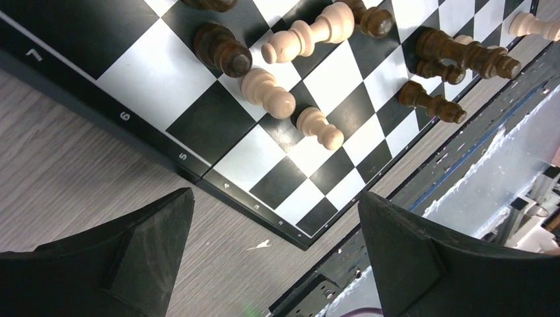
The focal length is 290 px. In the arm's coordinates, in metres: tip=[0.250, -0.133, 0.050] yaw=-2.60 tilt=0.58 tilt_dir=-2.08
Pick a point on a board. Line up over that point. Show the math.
Board: at (107, 47)
Going straight down, the gripper lands at: (255, 172)
Gap right in the image ≈ -0.055 m
Gap up in the image ≈ 0.076 m
Image right, in the arm's axes = (cos(yaw), sin(yaw)) = (cos(-2.60), sin(-2.60)) = (-0.857, -0.516)
Image up, in the arm's axes = (-sin(yaw), cos(yaw)) = (0.516, -0.857)
Move = gap right × image right + gap up × image up = -0.055 × (-0.857, -0.516) + 0.076 × (0.516, -0.857) = (0.086, -0.037) m
Goal = tip + move = (0.250, -0.133) + (0.086, -0.037) = (0.336, -0.170) m
Distance to move = √(0.086² + (-0.037)²) = 0.094 m
Lined up before moving (within 0.02 m)? 0.094 ≥ 0.02, so no
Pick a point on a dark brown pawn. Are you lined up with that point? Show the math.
Dark brown pawn: at (222, 54)
Going straight down, the gripper lands at: (255, 172)
Gap right in the image ≈ -0.021 m
Gap up in the image ≈ 0.074 m
Image right, in the arm's axes = (cos(yaw), sin(yaw)) = (cos(-2.60), sin(-2.60)) = (-0.857, -0.516)
Image up, in the arm's axes = (-sin(yaw), cos(yaw)) = (0.516, -0.857)
Move = gap right × image right + gap up × image up = -0.021 × (-0.857, -0.516) + 0.074 × (0.516, -0.857) = (0.056, -0.053) m
Goal = tip + move = (0.250, -0.133) + (0.056, -0.053) = (0.306, -0.186) m
Distance to move = √(0.056² + (-0.053)²) = 0.077 m
Lined up (within 0.02 m)? 0.077 ≥ 0.02, so no
